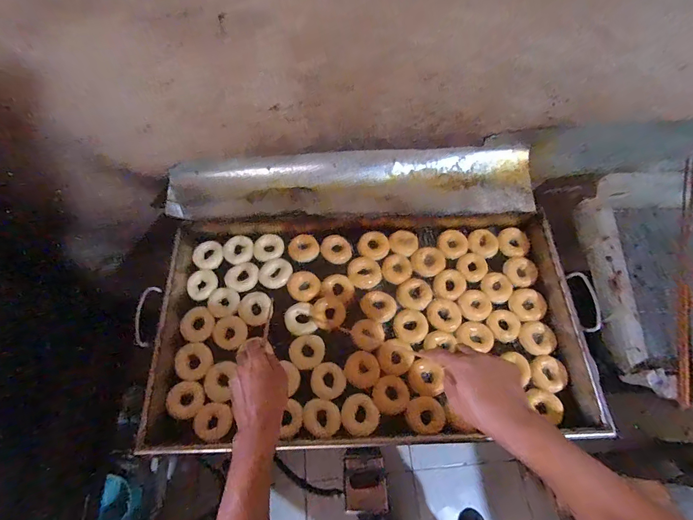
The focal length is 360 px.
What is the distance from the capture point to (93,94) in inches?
24.12

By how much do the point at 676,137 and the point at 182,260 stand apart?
115.5 cm

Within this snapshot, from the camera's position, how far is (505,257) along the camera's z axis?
85.6cm

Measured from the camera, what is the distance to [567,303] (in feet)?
2.45

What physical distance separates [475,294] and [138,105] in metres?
0.77

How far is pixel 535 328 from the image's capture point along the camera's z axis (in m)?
0.78

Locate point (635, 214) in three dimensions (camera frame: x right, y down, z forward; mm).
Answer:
(732, -115, 926)

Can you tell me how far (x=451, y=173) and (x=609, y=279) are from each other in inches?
15.71

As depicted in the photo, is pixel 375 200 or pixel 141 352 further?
pixel 375 200

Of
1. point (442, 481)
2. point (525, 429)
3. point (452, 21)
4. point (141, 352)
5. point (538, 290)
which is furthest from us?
point (442, 481)

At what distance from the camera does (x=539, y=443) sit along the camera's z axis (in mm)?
416

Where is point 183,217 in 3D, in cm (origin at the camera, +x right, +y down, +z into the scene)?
(-37.1, -9.7, 81.7)

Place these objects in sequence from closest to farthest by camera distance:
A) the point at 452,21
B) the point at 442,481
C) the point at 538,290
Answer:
the point at 452,21 < the point at 538,290 < the point at 442,481

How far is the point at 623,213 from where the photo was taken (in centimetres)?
94.1

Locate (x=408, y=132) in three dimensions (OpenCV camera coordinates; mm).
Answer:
(133, -276, 783)

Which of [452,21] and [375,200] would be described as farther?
[375,200]

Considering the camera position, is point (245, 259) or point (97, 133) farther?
point (245, 259)

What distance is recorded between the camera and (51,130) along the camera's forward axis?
2.054 ft

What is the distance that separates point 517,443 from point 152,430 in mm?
606

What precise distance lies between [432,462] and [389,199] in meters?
1.08

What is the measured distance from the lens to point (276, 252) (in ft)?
2.83

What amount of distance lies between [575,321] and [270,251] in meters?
0.67

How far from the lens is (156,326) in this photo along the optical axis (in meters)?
0.72
